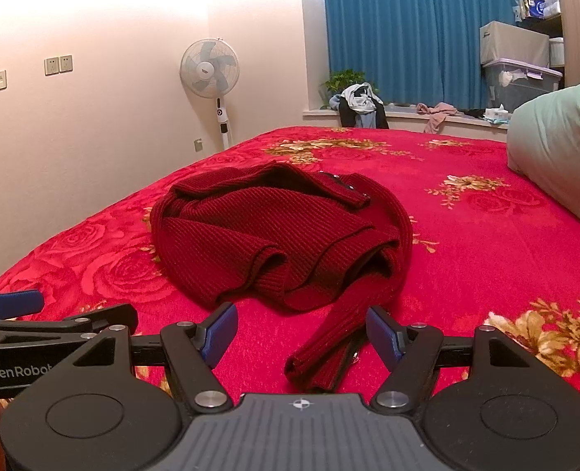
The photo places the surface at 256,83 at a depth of 2.1 m.
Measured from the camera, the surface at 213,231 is 0.4 m away.
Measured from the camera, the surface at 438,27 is 2.0 m away.
